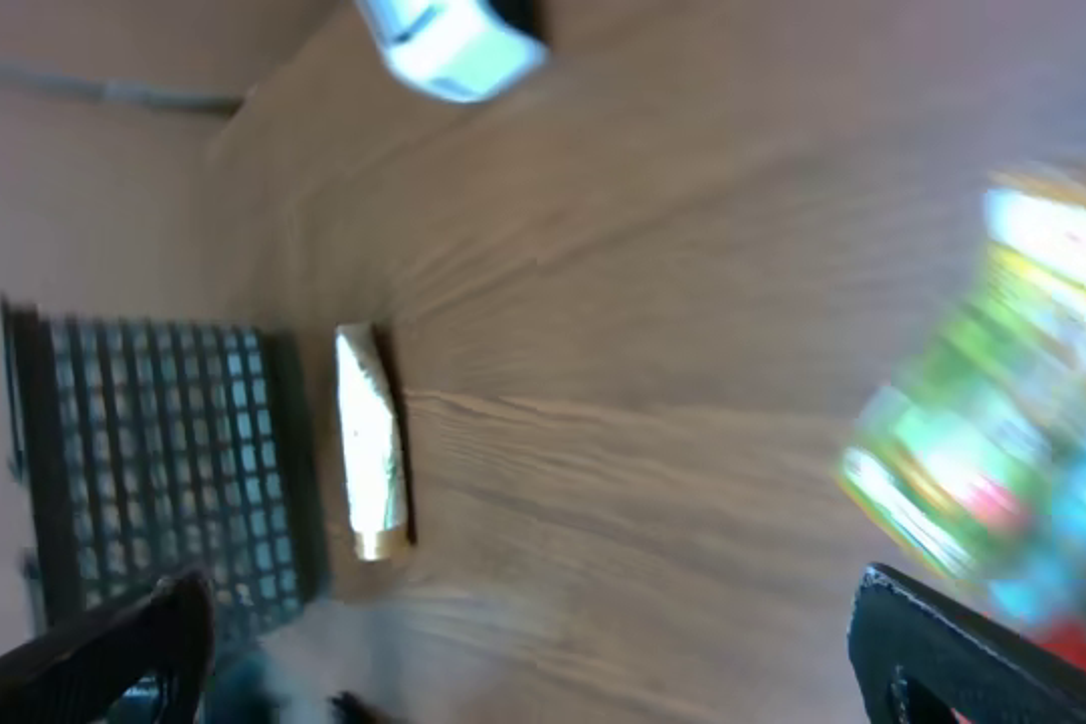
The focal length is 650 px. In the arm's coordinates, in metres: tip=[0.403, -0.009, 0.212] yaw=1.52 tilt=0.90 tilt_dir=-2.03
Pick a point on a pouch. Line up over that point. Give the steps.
Pouch: pixel (990, 433)
Where the gripper would land: (942, 432)
Offset right in the image ≈ 0.014 m
Offset up in the image ≈ 0.002 m
Image right, in the arm's axes = (cos(yaw), sin(yaw)) = (cos(1.52), sin(1.52)) = (0.051, 0.999)
Image up, in the arm's axes = (-sin(yaw), cos(yaw)) = (-0.999, 0.051)
Move = offset right · image right + offset up · image up = 0.014 · (0.051, 0.999) + 0.002 · (-0.999, 0.051) = (-0.001, 0.014) m
Goal = tip + move = (0.403, -0.009) + (-0.001, 0.014) = (0.402, 0.005) m
Length of the move = √((-0.001)² + 0.014²) = 0.014 m
Lined up already (within 0.02 m)? 0.014 < 0.02, so yes
